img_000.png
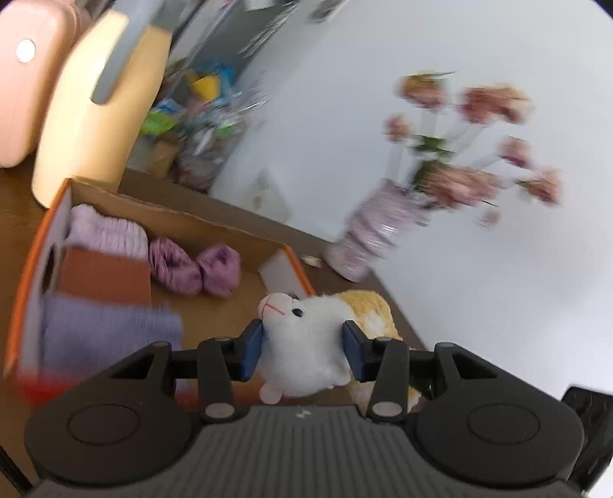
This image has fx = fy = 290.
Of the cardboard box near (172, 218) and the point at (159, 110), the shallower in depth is the cardboard box near (172, 218).
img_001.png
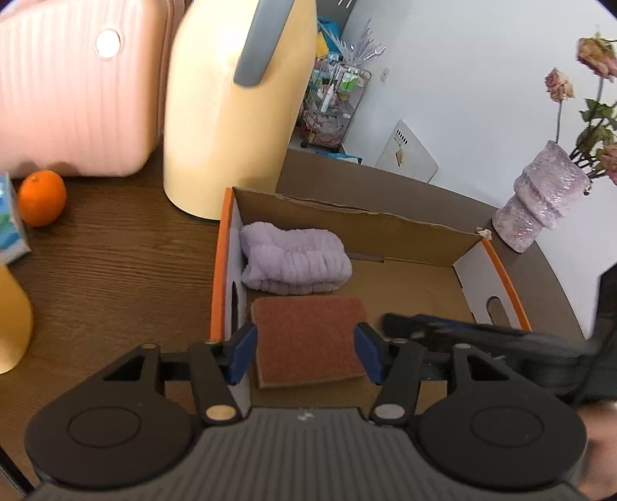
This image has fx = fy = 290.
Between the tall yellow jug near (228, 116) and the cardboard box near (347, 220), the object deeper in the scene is the cardboard box.
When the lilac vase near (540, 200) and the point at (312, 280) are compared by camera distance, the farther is the lilac vase near (540, 200).
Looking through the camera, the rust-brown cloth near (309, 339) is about 214 mm away.
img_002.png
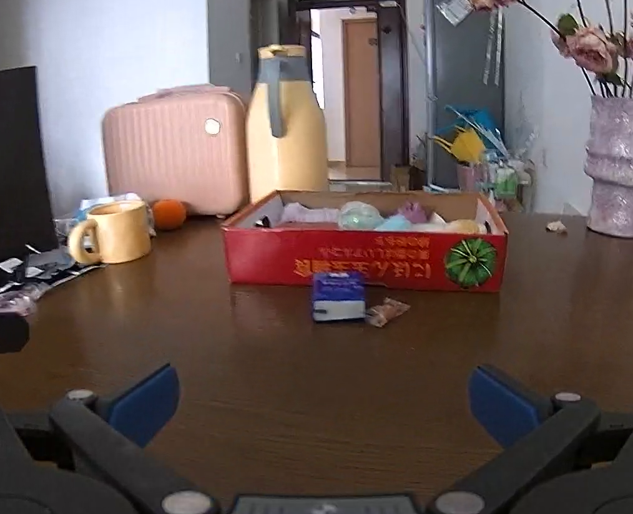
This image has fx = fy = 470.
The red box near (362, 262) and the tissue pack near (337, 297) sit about 81 mm from each other.
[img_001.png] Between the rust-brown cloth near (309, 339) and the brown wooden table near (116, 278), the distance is 184 mm.
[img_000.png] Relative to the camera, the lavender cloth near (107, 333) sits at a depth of 185 mm.
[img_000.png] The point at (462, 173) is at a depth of 415 mm.
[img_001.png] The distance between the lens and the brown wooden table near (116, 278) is 225 mm.
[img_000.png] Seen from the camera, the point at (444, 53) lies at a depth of 804 mm.
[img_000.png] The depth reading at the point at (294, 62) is 1654 mm.
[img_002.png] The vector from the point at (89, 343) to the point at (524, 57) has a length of 2631 mm.
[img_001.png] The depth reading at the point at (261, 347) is 200 mm.
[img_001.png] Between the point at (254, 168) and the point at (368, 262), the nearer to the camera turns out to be the point at (254, 168).
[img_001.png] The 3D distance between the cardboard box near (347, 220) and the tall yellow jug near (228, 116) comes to 156 mm.
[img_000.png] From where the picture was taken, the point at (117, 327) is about 196 mm away.
